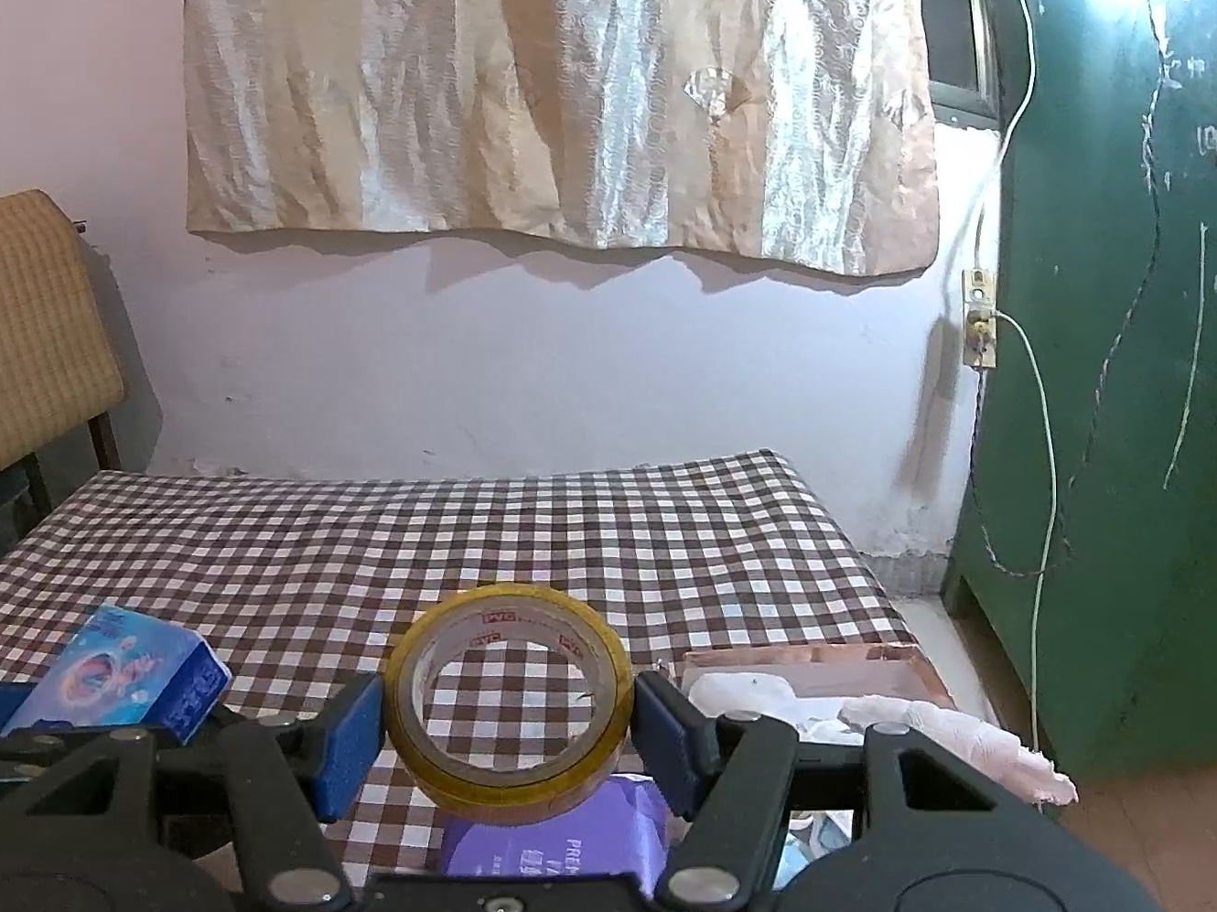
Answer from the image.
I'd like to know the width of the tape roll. Looks like 45 mm.
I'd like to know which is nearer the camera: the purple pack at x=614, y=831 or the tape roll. The tape roll is closer to the camera.
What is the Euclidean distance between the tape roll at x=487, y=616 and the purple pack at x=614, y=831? I'd say 169 mm.
